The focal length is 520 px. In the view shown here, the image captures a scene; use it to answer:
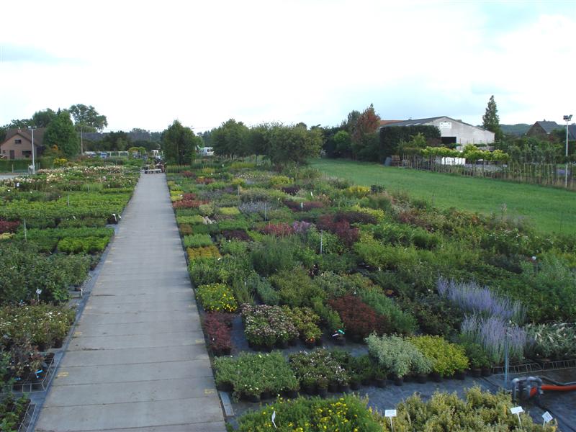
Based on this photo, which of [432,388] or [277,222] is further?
[277,222]

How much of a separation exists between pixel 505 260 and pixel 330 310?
518 cm

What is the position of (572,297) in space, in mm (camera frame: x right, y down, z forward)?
(4655, 1339, 8477)

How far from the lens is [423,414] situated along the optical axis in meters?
5.31

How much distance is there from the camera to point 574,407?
6.18 meters

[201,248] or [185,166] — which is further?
[185,166]

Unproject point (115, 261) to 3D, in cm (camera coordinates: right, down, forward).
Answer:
(-435, 114, 1305)

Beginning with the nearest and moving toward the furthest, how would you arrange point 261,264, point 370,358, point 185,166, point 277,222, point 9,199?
point 370,358 < point 261,264 < point 277,222 < point 9,199 < point 185,166

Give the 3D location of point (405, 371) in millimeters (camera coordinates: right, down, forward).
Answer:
(1520, 2025, 6719)

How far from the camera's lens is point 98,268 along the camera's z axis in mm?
12234

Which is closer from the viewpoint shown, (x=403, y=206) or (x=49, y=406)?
(x=49, y=406)

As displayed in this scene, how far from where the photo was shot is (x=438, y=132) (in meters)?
53.6

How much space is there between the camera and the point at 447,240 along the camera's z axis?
1392 cm

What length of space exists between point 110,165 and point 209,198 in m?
28.9

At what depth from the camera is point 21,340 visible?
696cm

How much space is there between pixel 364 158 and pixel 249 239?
4474 cm

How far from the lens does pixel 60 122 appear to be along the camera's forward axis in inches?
2272

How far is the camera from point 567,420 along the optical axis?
5852 mm

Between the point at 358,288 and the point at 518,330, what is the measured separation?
10.5 ft

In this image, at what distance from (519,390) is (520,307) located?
2.46 m

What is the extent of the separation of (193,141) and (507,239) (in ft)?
121

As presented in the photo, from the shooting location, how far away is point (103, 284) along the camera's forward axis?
10.9 m

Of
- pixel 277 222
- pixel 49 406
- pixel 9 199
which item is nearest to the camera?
pixel 49 406
